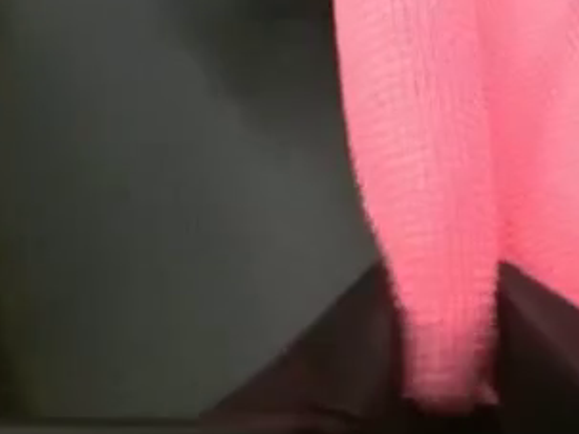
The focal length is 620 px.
**Question:** How far does the pink towel at pixel [438, 304] sit from the surface at [232, 173]?
**Answer:** 7.0 centimeters.

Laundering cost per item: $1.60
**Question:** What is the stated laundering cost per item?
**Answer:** The stated laundering cost is $1.60 per item.

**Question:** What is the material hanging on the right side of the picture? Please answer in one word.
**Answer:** Fabric

**Question:** I'd like to know how much farther the surface at [64, 324] is than the surface at [377, 293] from where the camera is.
**Answer:** 5.2 centimeters.

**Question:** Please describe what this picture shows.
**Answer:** The picture shows a bright pink piece of textured fabric hanging down on the right, with dark angular shapes near its lower end and a dull, dark grey-green background.

**Question:** Find the distance between the surface at [88, 295] and the camera.
**Answer:** 14.3 centimeters.

